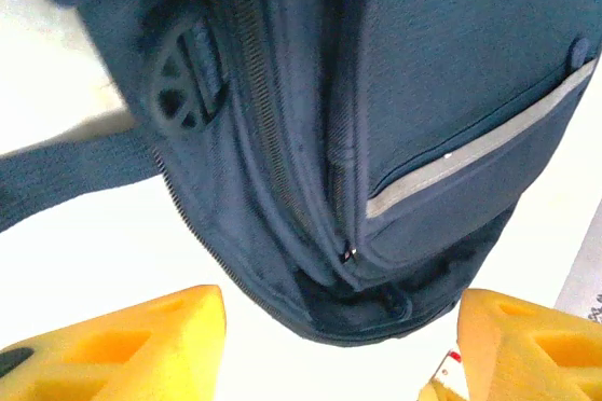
Prompt: I need the approach-axis distance from the fingertips to the navy fabric at pixel (41, 177). A rough figure will do.
Response: ~7 centimetres

Prompt: Tell me the end-effector-frame translation to the backpack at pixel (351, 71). A rough figure will do.
Response: Right 0 centimetres, then up 3 centimetres, then forward 7 centimetres

Prompt: Lateral offset, tool tip to the navy fabric at pixel (41, 177)? A rough figure will do.
Response: Left 11 centimetres

